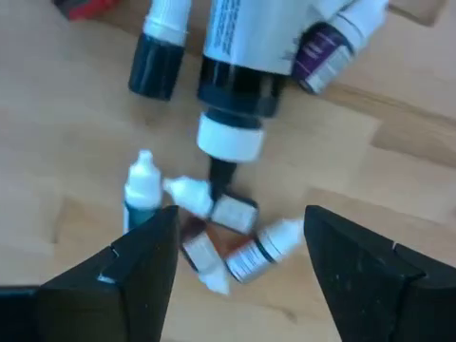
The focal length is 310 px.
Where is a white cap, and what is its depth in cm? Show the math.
Position in the image: (188, 190)
Edge pixels: (163, 181), (212, 203)
Apparent size = √((212 − 163)² + (203 − 181)²) = 54 px
Actual size ≈ 2.6 cm
Depth = focal length × actual size ÷ apparent size = 310 × 2.6 ÷ 54 = 14.9 cm
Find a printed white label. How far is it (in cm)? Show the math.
Position in the image: (254, 31)
Edge pixels: (209, 23), (298, 37)
Apparent size = √((298 − 209)² + (37 − 23)²) = 90 px
Actual size ≈ 3.2 cm
Depth = focal length × actual size ÷ apparent size = 310 × 3.2 ÷ 90 = 11.0 cm
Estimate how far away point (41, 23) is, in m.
0.130
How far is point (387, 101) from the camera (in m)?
0.148
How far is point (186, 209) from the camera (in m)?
0.154
